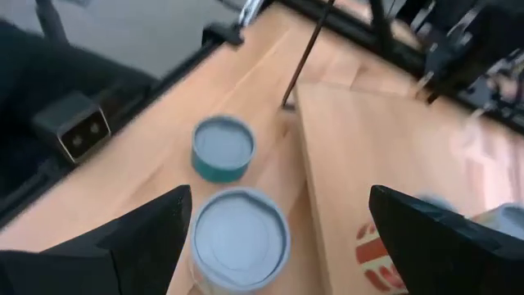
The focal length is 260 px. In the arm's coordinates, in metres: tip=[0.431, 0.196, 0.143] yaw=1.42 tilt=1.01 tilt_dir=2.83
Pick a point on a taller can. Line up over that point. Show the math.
Taller can: at (238, 233)
Going straight down, the gripper lands at: (246, 244)
Gap right in the image ≈ -0.006 m
Gap up in the image ≈ 0.006 m
Image right, in the arm's axes = (cos(yaw), sin(yaw)) = (cos(1.42), sin(1.42)) = (0.150, 0.989)
Image up, in the arm's axes = (-sin(yaw), cos(yaw)) = (-0.989, 0.150)
Move = gap right × image right + gap up × image up = -0.006 × (0.150, 0.989) + 0.006 × (-0.989, 0.150) = (-0.007, -0.005) m
New position = tip + move = (0.431, 0.196) + (-0.007, -0.005) = (0.424, 0.191) m
Distance to move = √((-0.007)² + (-0.005)²) = 0.009 m
Lined up before moving (within 0.02 m)? 0.009 < 0.02, so yes
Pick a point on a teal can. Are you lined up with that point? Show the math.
Teal can: at (223, 147)
Going straight down, the gripper lands at: (246, 244)
Gap right in the image ≈ -0.018 m
Gap up in the image ≈ 0.105 m
Image right, in the arm's axes = (cos(yaw), sin(yaw)) = (cos(1.42), sin(1.42)) = (0.150, 0.989)
Image up, in the arm's axes = (-sin(yaw), cos(yaw)) = (-0.989, 0.150)
Move = gap right × image right + gap up × image up = -0.018 × (0.150, 0.989) + 0.105 × (-0.989, 0.150) = (-0.107, -0.002) m
New position = tip + move = (0.431, 0.196) + (-0.107, -0.002) = (0.324, 0.194) m
Distance to move = √((-0.107)² + (-0.002)²) = 0.107 m
Lined up (within 0.02 m)? 0.107 ≥ 0.02, so no
